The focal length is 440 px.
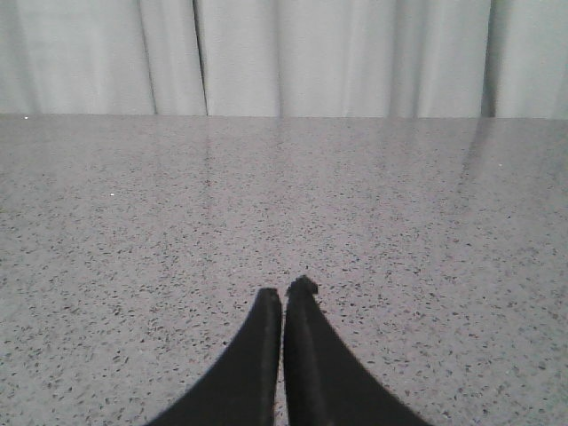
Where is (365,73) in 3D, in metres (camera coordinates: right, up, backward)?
(0.112, 0.169, -0.608)

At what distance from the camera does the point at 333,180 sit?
1.386 feet

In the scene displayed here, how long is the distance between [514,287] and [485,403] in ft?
0.328

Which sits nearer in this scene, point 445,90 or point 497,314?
point 497,314

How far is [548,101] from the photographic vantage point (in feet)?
2.076

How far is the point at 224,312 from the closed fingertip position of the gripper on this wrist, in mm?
138

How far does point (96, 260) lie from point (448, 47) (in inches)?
20.60

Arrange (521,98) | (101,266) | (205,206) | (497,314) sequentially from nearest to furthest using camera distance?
(497,314) < (101,266) < (205,206) < (521,98)

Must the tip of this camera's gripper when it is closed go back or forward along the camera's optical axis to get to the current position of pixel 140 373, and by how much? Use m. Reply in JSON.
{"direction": "forward", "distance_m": 0.091}

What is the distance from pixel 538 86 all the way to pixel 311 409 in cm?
68.9

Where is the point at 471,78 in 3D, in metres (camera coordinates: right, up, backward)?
(0.265, 0.165, -0.625)

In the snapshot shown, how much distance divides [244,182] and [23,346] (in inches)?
9.13

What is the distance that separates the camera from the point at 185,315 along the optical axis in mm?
244

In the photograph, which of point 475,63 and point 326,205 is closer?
point 326,205

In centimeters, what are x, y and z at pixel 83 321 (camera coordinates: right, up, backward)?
(-10.9, -6.8, -23.9)

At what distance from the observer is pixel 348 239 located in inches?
12.65

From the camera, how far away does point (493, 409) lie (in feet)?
0.626

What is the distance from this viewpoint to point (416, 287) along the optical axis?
269 mm

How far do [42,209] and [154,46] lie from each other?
1.041ft

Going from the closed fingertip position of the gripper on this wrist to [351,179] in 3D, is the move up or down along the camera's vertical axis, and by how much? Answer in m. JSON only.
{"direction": "up", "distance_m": 0.048}

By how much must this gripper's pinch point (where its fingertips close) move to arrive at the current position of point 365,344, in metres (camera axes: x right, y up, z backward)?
(0.042, -0.043, -0.108)

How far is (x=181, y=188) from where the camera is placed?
40.1 cm

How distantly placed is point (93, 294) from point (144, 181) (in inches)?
6.72

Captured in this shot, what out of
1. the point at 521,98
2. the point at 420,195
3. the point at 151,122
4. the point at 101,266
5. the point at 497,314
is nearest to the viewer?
the point at 497,314

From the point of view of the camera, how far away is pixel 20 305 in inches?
9.88

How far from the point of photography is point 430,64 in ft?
2.006
